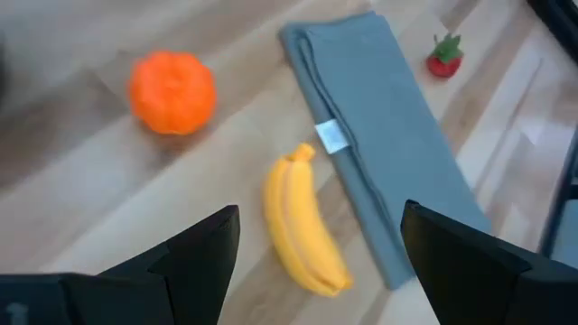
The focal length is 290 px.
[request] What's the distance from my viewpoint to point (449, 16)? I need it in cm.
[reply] Approximately 36.4 cm
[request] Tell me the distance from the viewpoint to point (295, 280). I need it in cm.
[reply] Approximately 18.7 cm
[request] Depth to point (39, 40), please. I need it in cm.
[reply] Approximately 18.2 cm
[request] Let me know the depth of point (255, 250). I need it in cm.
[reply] Approximately 20.2 cm
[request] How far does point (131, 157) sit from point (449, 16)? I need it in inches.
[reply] Approximately 15.5 in
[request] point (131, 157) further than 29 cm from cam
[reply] No
